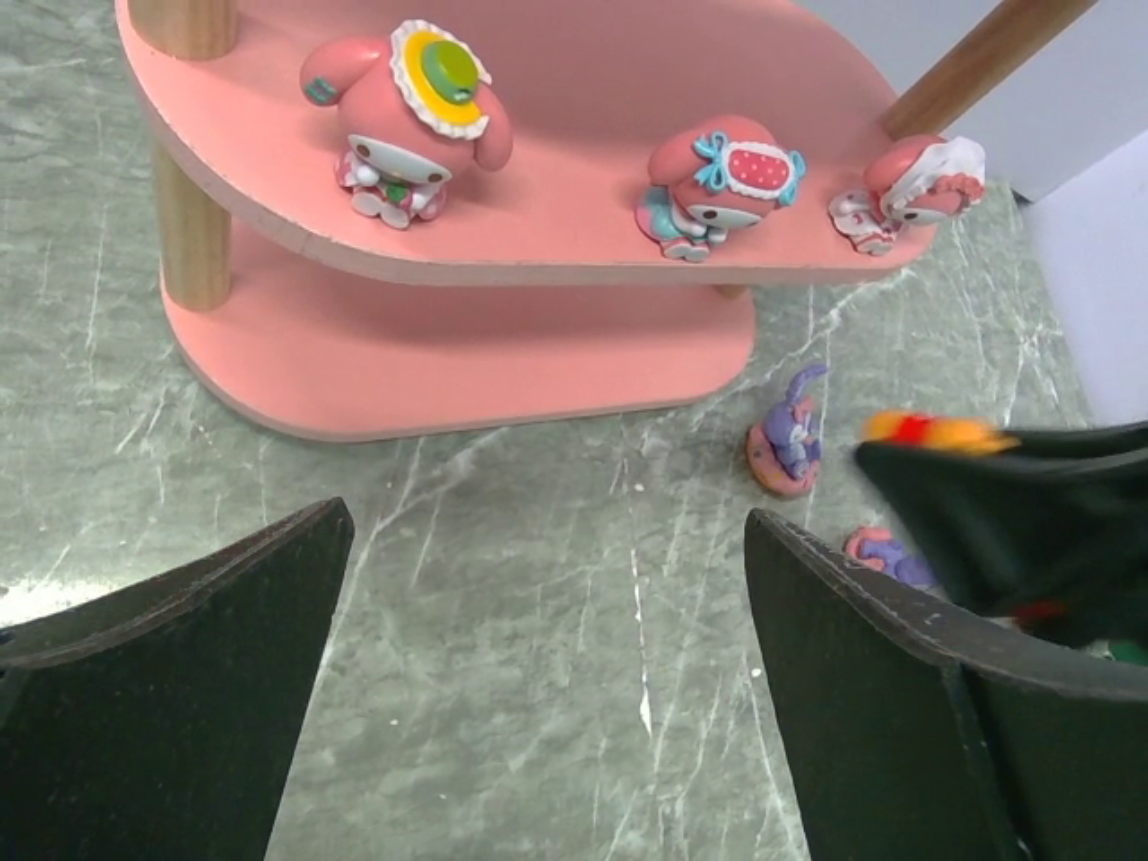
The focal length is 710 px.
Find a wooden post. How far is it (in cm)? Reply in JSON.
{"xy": [1017, 27], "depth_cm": 33.0}
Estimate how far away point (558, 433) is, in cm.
45.9
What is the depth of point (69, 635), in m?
0.077
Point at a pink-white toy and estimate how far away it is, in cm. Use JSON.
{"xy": [926, 178], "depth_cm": 29.3}
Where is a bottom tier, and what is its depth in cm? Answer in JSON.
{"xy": [325, 354], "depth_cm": 38.0}
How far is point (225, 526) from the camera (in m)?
0.355
